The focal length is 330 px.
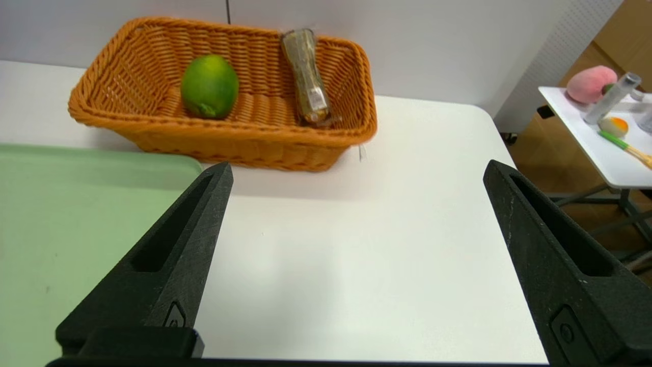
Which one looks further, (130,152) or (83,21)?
(83,21)

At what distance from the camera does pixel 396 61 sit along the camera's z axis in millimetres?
476

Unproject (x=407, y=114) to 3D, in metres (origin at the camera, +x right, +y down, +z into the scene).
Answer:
(0.122, -0.112, 0.509)

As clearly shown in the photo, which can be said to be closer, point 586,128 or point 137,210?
point 137,210

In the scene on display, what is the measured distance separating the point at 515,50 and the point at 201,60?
1.398ft

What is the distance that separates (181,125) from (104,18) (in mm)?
240

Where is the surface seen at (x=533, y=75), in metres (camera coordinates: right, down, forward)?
(0.828, -0.457, 1.330)

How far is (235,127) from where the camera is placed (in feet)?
1.02

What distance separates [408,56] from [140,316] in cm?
48.1

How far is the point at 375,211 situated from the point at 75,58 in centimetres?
46.4

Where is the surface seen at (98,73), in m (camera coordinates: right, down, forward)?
(-0.232, -0.115, 0.331)

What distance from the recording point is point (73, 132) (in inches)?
15.63

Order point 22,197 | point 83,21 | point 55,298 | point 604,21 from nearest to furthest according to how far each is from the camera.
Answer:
1. point 55,298
2. point 22,197
3. point 83,21
4. point 604,21

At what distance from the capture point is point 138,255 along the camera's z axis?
8.1cm

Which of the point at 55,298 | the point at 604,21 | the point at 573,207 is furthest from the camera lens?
the point at 573,207

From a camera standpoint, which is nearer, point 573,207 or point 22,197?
point 22,197

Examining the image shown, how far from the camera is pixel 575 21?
1159 millimetres

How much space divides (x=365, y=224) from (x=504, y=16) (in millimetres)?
328

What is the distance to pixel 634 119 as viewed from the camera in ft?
3.37

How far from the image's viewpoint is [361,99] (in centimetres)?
37.2

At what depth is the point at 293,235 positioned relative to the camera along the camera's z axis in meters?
0.35

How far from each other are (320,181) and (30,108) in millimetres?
376

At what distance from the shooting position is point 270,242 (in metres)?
0.34
